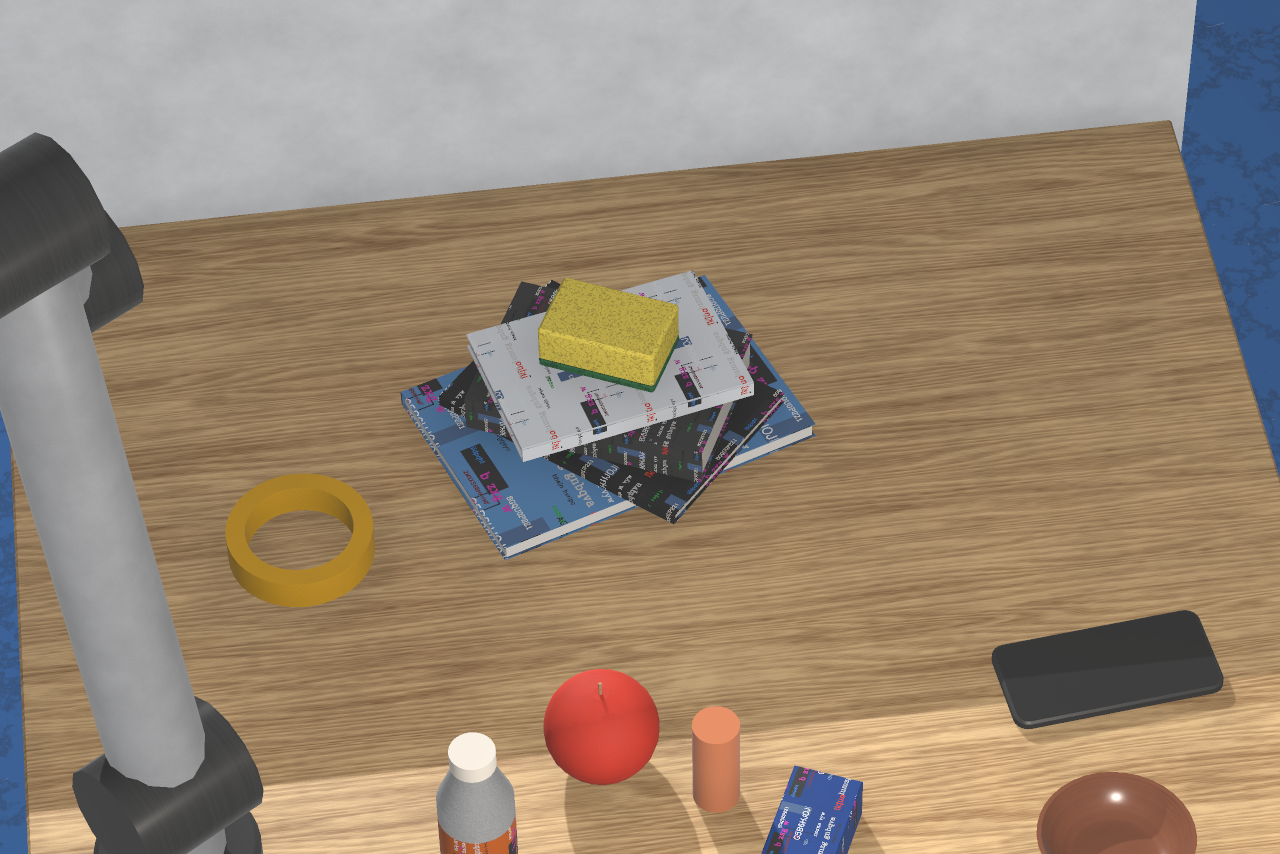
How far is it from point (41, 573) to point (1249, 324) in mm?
1742

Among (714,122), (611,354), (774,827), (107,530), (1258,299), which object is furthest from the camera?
(1258,299)

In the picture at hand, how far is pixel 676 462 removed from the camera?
307.8 cm

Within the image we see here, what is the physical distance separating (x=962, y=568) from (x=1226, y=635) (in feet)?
0.619

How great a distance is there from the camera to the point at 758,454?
10.263 feet

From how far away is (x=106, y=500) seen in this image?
2.632 metres

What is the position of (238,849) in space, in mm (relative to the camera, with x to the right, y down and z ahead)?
(-261, 275, 2860)

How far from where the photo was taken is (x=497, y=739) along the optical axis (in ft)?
9.719

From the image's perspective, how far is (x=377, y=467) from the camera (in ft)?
10.268

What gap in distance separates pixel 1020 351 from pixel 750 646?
340mm

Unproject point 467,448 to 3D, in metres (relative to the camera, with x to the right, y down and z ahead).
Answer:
(-0.123, 0.015, 3.123)

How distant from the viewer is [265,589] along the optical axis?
3037mm

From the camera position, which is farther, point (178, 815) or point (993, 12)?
point (993, 12)

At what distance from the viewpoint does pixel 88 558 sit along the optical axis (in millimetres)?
2652

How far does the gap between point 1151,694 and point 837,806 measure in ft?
0.805

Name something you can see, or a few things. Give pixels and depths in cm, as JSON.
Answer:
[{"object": "phone", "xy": [1107, 669], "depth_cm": 298.4}, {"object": "cylinder", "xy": [716, 759], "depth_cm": 287.5}]

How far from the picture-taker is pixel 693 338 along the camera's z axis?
10.233ft

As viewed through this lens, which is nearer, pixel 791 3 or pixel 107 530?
pixel 107 530
